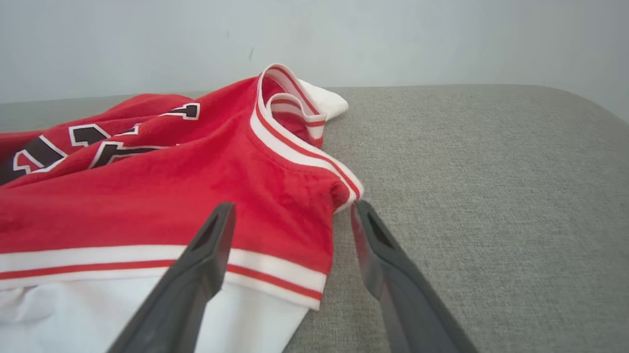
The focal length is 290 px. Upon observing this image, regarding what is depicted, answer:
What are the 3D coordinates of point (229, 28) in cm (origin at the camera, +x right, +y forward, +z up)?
(-13.5, 45.6, 23.6)

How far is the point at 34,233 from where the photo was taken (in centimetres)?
13.4

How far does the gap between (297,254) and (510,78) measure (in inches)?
20.88

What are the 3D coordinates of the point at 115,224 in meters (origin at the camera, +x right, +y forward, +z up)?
(-0.102, 0.143, -0.025)

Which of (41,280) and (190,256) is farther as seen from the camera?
(41,280)

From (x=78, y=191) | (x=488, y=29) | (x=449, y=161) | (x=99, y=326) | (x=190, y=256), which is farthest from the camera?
(x=488, y=29)

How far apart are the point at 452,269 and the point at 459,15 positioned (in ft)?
1.427

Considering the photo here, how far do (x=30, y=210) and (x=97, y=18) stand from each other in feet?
1.517

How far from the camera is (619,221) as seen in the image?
0.183m

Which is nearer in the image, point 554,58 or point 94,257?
point 94,257

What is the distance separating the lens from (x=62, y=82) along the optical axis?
510mm

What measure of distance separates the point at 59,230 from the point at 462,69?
552 mm

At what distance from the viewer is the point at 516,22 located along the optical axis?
1.459 ft

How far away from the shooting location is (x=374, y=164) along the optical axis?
0.714 ft

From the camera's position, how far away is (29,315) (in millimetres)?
124

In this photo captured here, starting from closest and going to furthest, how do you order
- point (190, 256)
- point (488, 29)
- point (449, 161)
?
point (190, 256)
point (449, 161)
point (488, 29)

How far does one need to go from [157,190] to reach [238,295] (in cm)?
8.2

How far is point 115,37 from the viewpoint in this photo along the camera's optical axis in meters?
0.463

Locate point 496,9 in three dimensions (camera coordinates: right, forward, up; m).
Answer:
(0.270, 0.435, 0.249)

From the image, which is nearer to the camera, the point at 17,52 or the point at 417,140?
the point at 417,140

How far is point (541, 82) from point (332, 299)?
1.841ft

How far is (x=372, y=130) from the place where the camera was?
0.842ft

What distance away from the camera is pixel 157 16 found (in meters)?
0.446
